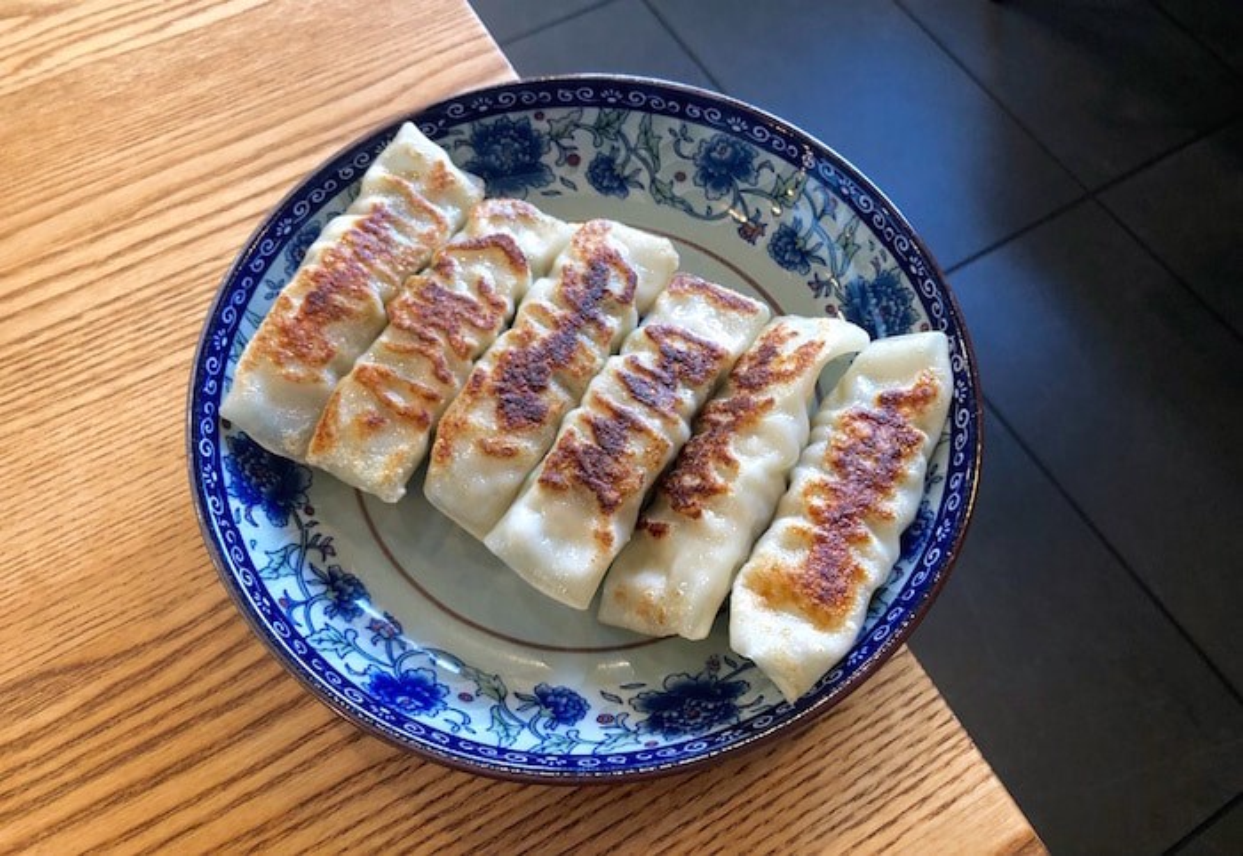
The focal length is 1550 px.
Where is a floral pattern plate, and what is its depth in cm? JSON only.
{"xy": [434, 578], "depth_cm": 42.9}
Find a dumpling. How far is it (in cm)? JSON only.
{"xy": [844, 514], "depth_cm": 40.9}
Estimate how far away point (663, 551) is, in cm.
42.0
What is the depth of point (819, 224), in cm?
45.8
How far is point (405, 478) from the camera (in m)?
0.43
